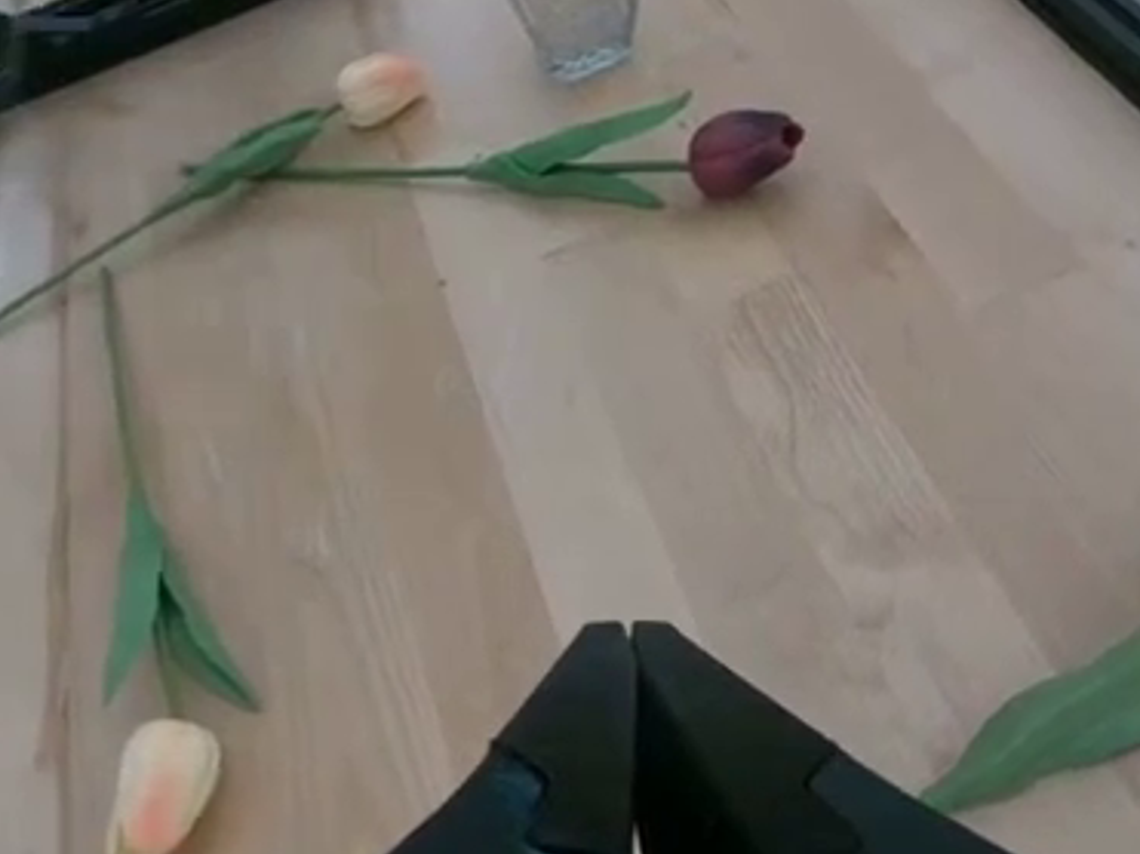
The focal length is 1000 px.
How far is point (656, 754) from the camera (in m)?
0.087
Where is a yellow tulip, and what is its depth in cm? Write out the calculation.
Pixel: (173, 757)
Edges: (119, 787), (207, 802)
Apparent span = √((207 - 119)² + (802 - 787)²) = 89 px
Real span ≈ 2.8 cm
Depth = focal length · real span / apparent span = 1000 · 2.8 / 89 = 31.5 cm
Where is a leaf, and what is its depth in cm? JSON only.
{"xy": [1046, 717], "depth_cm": 28.0}
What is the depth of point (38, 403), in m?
0.478
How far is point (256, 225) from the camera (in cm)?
51.1
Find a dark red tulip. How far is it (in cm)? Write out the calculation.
Pixel: (748, 142)
Edges: (693, 180), (784, 117)
Apparent span = √((784 - 693)² + (180 - 117)²) = 111 px
Real span ≈ 4.4 cm
Depth = focal length · real span / apparent span = 1000 · 4.4 / 111 = 39.6 cm
